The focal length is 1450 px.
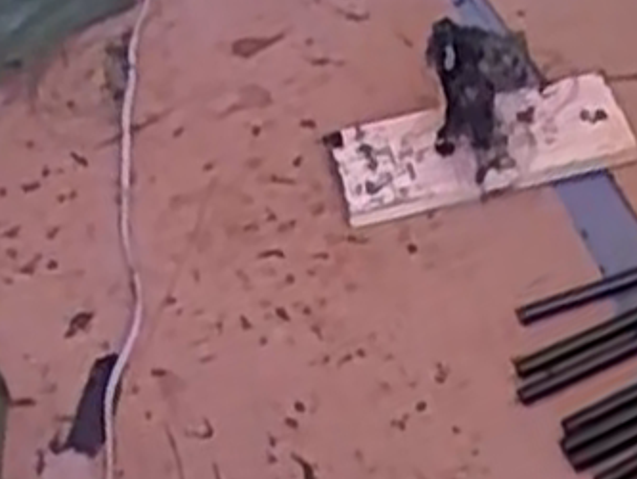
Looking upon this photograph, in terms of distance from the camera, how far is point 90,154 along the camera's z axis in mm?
1036

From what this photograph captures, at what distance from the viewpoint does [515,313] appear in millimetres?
890

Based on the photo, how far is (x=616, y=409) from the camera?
84.7cm

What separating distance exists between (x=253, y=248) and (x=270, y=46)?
0.210m

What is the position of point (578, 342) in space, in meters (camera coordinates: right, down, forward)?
(0.159, 0.062, 0.876)

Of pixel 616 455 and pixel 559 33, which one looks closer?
pixel 616 455

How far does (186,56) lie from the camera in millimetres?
1120

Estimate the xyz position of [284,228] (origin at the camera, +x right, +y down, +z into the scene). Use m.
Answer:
(-0.023, -0.007, 0.972)

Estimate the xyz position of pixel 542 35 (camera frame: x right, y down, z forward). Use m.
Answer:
(0.165, -0.150, 1.061)

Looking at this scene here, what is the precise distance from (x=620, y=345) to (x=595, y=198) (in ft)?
0.411

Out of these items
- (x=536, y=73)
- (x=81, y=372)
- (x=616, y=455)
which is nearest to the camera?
(x=616, y=455)

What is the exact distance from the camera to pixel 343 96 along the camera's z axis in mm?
1050

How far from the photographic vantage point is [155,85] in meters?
1.100

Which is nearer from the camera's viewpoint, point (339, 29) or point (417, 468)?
point (417, 468)

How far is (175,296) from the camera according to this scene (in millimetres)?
930

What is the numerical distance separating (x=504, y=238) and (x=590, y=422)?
0.493ft

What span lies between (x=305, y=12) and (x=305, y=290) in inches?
11.66

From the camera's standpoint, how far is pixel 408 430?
2.784ft

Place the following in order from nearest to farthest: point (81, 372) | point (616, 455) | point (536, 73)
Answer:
point (616, 455)
point (81, 372)
point (536, 73)

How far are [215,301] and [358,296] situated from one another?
0.299 feet

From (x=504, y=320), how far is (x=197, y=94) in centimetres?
32.2

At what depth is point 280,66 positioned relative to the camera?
1097 mm

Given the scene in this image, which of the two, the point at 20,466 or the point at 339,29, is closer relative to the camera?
the point at 20,466
